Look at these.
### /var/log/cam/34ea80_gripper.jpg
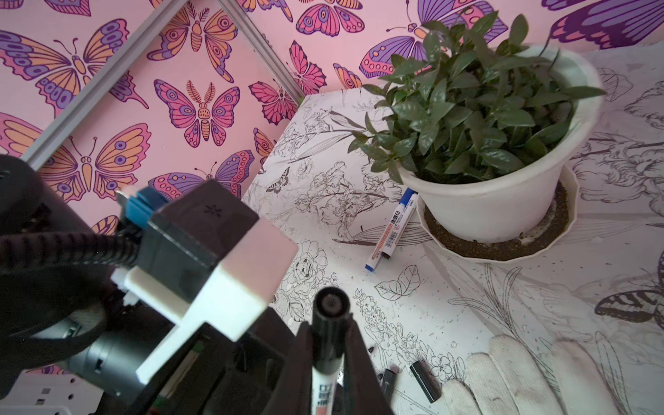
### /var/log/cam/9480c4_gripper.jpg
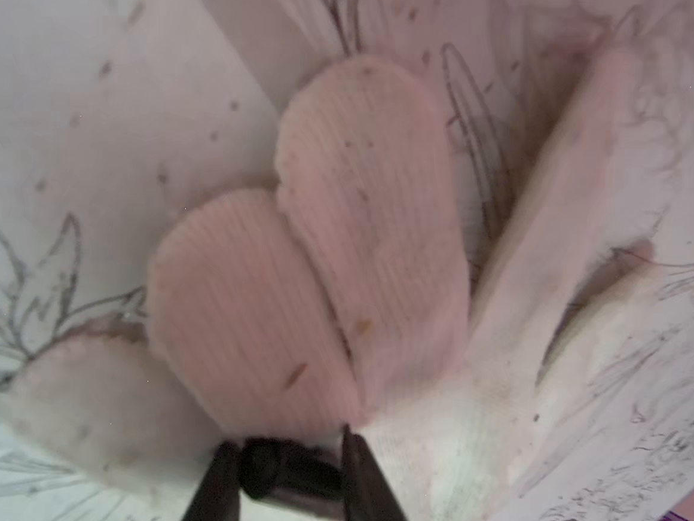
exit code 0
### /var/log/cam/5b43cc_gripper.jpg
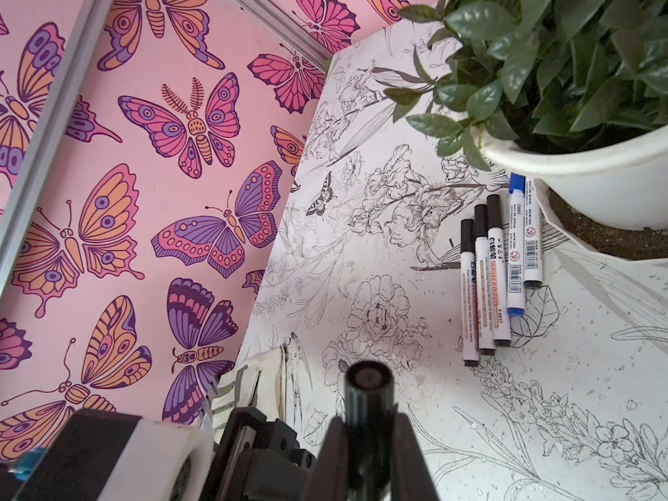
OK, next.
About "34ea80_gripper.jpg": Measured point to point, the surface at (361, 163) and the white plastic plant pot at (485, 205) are 29 cm apart.
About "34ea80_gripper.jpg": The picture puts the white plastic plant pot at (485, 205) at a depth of 21 cm.
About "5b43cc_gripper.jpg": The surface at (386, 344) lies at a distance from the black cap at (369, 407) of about 32 cm.
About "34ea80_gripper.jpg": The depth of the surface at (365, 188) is 44 cm.
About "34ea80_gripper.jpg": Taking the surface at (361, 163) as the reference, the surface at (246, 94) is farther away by 24 cm.
